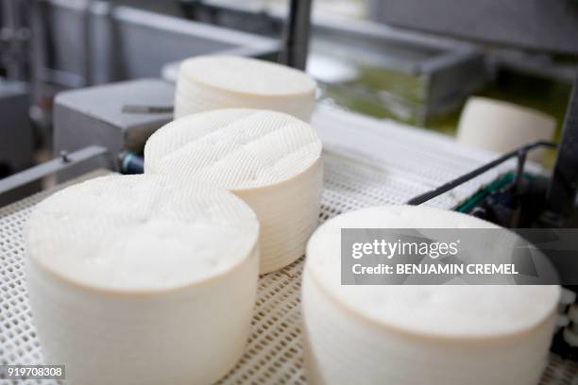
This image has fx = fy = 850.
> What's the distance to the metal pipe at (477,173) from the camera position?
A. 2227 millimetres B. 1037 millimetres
B
